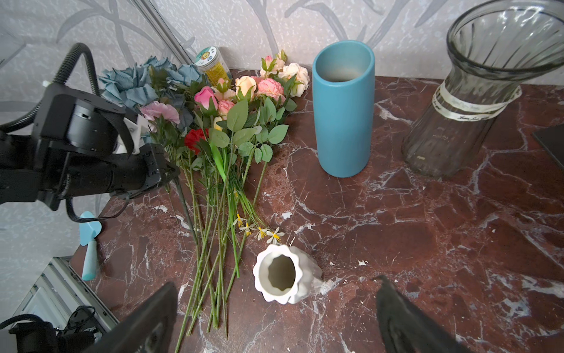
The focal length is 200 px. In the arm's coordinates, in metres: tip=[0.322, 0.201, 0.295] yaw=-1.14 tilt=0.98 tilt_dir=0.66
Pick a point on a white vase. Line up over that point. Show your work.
White vase: pixel (305, 286)
Where the gripper would land: (330, 289)
Error right in the image: about -0.011 m
Error up in the image: about 0.003 m
Image right, in the arm's axes = (cos(yaw), sin(yaw)) = (cos(-1.14), sin(-1.14)) = (0.418, -0.909)
Image up, in the arm's axes = (-sin(yaw), cos(yaw)) = (0.909, 0.418)
Move = error right * image right + error up * image up = -0.011 * (0.418, -0.909) + 0.003 * (0.909, 0.418) = (-0.002, 0.011) m
New position = tip + move = (0.322, 0.201) + (-0.002, 0.011) = (0.320, 0.212) m
Length of the move = sqrt((-0.002)^2 + 0.011^2) = 0.011 m
Already lined up (within 0.02 m)? 0.011 < 0.02, so yes
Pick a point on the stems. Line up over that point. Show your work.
Stems: pixel (210, 213)
Where the gripper would land: (330, 289)
Error right in the image: about -0.261 m
Error up in the image: about 0.146 m
Image right, in the arm's axes = (cos(yaw), sin(yaw)) = (cos(-1.14), sin(-1.14)) = (0.418, -0.909)
Image up, in the arm's axes = (-sin(yaw), cos(yaw)) = (0.909, 0.418)
Move = error right * image right + error up * image up = -0.261 * (0.418, -0.909) + 0.146 * (0.909, 0.418) = (0.024, 0.298) m
New position = tip + move = (0.322, 0.201) + (0.024, 0.298) = (0.346, 0.499) m
Length of the move = sqrt(0.024^2 + 0.298^2) = 0.299 m
Already lined up (within 0.02 m)? 0.299 >= 0.02, so no
